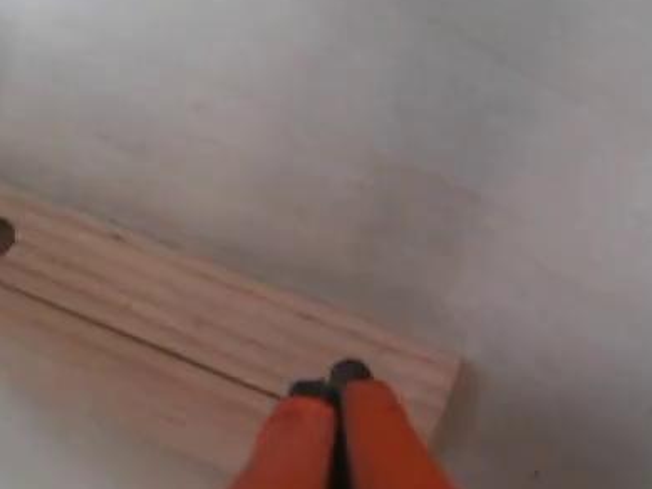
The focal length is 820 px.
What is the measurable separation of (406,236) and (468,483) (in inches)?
1.82

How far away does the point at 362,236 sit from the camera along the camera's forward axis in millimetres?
151

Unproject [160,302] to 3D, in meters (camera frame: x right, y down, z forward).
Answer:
(-0.032, 0.011, 0.162)

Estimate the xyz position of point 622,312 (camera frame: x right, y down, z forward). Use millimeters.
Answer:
(51, 12, 141)

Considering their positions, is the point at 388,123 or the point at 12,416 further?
the point at 12,416

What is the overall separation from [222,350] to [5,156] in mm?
59

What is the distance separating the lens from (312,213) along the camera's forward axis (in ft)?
0.50

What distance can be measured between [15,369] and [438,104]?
3.98 inches

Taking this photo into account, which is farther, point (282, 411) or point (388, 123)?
point (388, 123)

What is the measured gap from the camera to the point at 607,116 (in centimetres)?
13.8

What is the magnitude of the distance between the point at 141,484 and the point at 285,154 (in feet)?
0.24

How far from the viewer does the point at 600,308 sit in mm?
142

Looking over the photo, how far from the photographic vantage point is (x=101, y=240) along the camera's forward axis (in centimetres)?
16.4

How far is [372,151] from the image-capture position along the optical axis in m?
0.15

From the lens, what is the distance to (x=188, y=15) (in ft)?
0.51

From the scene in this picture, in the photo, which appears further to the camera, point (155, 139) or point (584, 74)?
point (155, 139)

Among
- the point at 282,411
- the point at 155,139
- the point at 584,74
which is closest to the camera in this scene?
the point at 282,411

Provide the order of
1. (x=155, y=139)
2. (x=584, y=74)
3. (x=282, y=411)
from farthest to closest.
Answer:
(x=155, y=139) → (x=584, y=74) → (x=282, y=411)

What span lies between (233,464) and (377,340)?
3.9cm

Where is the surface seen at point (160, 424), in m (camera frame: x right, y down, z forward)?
(-0.033, 0.036, 0.165)

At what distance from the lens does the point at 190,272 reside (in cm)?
15.9

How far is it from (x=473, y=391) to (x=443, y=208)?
3.3 centimetres

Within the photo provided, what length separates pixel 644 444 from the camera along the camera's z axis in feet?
0.47
